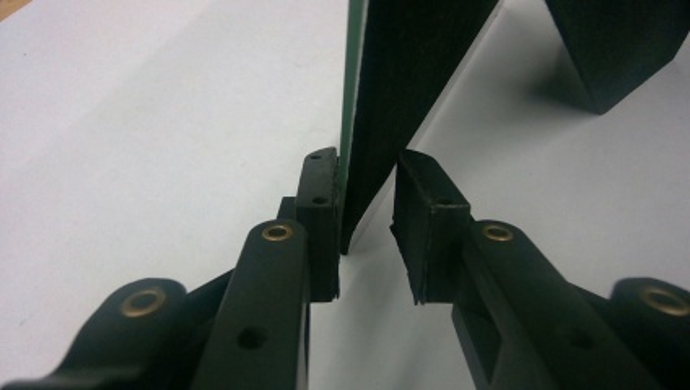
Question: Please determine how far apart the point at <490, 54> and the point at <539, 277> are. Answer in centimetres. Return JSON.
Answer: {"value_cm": 14.1}

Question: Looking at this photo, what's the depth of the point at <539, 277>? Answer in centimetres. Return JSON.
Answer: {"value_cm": 6.2}

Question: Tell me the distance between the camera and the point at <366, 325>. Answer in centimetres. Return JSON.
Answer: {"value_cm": 11.5}

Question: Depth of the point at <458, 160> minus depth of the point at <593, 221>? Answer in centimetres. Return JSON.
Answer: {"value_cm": 2.0}

